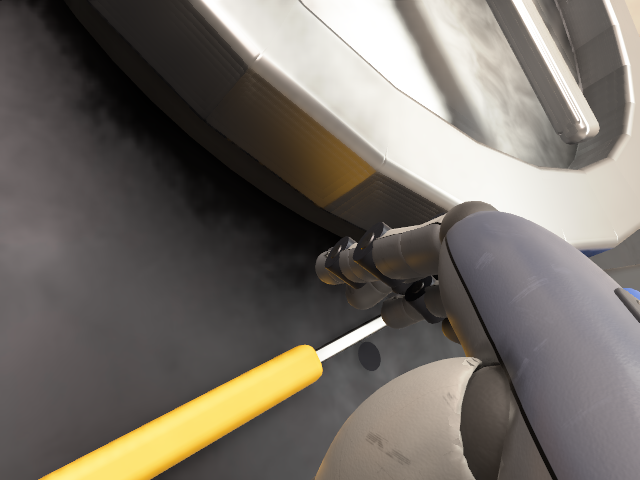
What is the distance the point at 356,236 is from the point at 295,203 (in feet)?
0.217

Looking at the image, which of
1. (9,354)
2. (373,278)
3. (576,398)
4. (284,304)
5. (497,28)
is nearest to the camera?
(576,398)

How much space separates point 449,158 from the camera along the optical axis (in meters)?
0.446

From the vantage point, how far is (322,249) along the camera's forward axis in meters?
0.514

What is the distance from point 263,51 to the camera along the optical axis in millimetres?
362

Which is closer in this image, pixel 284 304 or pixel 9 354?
pixel 9 354

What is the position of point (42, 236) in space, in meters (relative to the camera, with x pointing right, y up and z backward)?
(-0.181, 0.002, -0.370)

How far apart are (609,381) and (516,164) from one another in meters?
0.457

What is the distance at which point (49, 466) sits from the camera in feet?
1.061

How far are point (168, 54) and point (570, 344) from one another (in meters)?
0.355

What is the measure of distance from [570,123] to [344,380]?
0.371 metres

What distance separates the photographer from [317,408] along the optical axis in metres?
0.447

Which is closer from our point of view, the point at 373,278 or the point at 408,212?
the point at 373,278

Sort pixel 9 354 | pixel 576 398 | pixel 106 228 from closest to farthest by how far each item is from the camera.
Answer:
1. pixel 576 398
2. pixel 9 354
3. pixel 106 228

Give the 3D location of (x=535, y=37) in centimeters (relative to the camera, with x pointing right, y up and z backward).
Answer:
(23.4, 22.0, -61.5)

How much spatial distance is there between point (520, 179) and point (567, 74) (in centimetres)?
19.9

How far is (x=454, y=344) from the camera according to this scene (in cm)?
57.4

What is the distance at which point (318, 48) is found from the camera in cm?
39.7

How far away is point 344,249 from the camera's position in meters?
0.201

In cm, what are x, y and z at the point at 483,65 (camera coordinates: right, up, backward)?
(20.8, 22.3, -72.2)

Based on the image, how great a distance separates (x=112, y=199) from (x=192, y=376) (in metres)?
0.139

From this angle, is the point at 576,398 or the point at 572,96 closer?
the point at 576,398

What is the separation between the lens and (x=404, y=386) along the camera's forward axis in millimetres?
103
